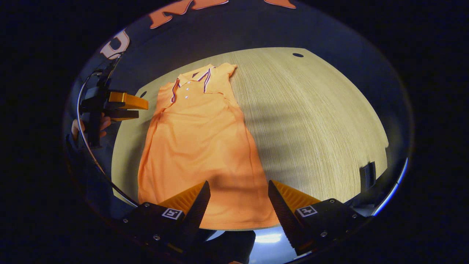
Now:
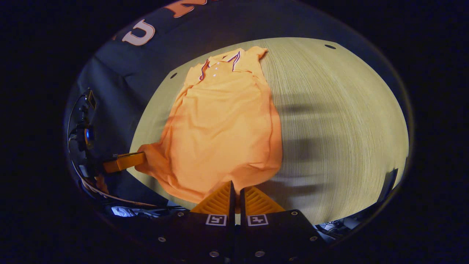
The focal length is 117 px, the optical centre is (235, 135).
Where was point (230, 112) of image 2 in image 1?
[208, 137]
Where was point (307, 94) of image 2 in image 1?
[278, 113]
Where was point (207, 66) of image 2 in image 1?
[178, 86]
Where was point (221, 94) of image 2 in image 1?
[196, 118]
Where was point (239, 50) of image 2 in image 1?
[209, 67]
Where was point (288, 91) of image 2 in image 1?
[259, 112]
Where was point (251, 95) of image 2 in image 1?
[226, 119]
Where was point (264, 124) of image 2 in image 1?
[243, 148]
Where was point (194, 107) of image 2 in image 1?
[171, 133]
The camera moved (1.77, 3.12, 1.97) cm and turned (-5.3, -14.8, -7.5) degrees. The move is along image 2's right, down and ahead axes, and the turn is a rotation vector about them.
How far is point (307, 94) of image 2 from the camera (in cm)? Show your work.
Match in image 1: (278, 113)
Lens distortion: too large to triangulate
Depth by eye ≈ 18.1 cm
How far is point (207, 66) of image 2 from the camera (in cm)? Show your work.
Match in image 1: (178, 86)
Lens distortion: too large to triangulate
Depth by eye ≈ 37.6 cm
